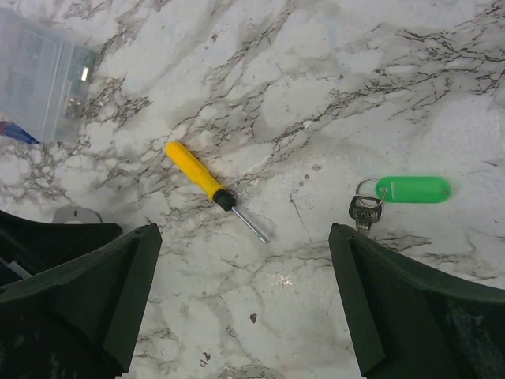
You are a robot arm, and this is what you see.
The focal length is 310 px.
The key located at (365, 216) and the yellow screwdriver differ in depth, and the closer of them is the key.
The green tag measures 1.8 centimetres across.
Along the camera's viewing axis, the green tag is 21.9 centimetres out.
